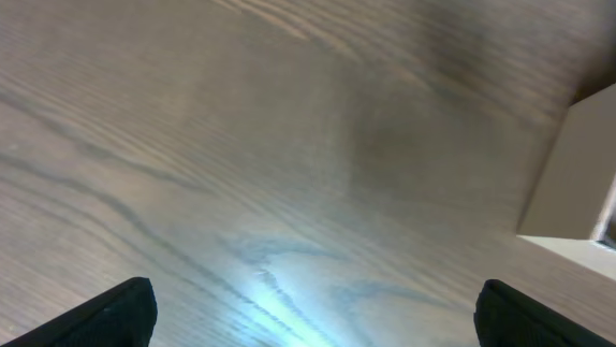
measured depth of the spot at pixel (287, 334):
321 mm
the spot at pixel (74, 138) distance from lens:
368 mm
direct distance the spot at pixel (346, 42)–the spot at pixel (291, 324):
280 mm
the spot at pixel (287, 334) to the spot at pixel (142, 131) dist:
248 mm
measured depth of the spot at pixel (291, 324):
321 mm
